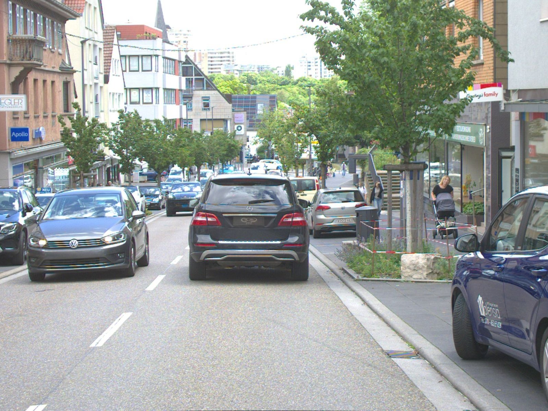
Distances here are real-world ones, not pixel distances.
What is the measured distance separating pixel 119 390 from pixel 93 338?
9.83 ft

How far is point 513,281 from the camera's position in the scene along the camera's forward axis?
8.38 meters

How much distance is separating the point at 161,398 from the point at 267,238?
31.0 ft

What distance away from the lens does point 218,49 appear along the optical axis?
145 ft

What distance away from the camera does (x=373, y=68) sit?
64.7 feet

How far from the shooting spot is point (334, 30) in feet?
67.1

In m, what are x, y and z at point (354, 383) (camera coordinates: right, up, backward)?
(0.62, -1.36, -9.04)

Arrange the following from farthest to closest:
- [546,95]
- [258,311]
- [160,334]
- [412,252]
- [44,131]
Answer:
[44,131] > [546,95] > [412,252] > [258,311] > [160,334]

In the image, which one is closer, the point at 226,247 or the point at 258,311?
the point at 258,311

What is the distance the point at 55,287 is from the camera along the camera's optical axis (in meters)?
18.2

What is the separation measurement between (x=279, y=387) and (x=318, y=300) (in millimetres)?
6948

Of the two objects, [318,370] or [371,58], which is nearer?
[318,370]

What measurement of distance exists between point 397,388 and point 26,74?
39.7 m

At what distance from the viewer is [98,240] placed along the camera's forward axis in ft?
63.9

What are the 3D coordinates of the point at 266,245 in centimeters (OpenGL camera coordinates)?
(-11, -59, -1765)

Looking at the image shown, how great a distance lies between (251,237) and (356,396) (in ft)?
30.4

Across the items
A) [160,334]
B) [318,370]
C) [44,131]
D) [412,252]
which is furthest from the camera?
[44,131]

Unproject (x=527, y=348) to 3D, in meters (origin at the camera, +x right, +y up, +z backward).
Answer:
(1.81, -1.01, -8.41)

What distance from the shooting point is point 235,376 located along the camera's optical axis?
9.23 m

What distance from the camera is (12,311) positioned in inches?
578

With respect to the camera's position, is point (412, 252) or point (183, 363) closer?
point (183, 363)

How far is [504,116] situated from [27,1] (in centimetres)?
2482

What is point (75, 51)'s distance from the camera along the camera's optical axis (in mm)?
61336
